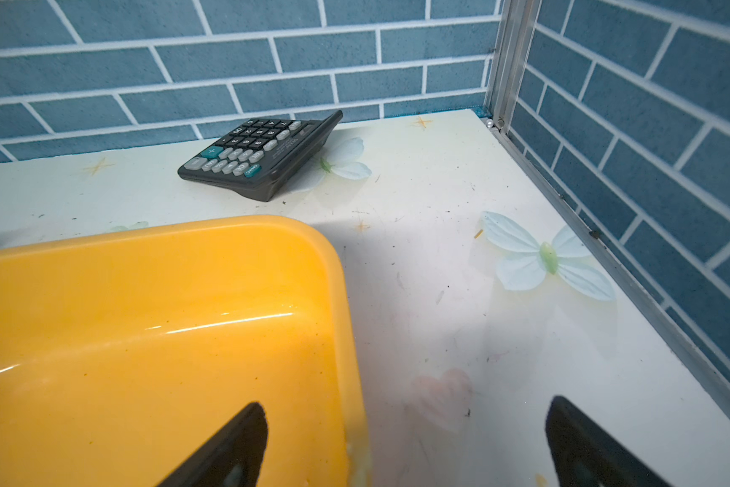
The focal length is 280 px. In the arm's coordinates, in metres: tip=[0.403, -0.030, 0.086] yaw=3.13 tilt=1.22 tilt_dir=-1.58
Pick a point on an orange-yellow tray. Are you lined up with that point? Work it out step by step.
Orange-yellow tray: pixel (165, 292)
Where the gripper would land if lowered straight down: (401, 455)
Offset right in the picture: about -0.145 m
Offset up in the picture: about 0.071 m
Picture right, in the arm's axes = (cos(yaw), sin(yaw)) = (cos(3.13), sin(3.13)) = (-1.000, 0.012)
Picture up, in the arm's axes = (-sin(yaw), cos(yaw)) = (-0.012, -1.000)
Move = offset right * picture right + offset up * picture up = -0.145 * (-1.000, 0.012) + 0.071 * (-0.012, -1.000) = (0.144, -0.073) m
Goal = tip + move = (0.403, -0.030) + (0.144, -0.073) = (0.547, -0.103) m
Length of the move = sqrt(0.144^2 + (-0.073)^2) = 0.161 m
Lined up (within 0.02 m)? 0.161 >= 0.02, so no
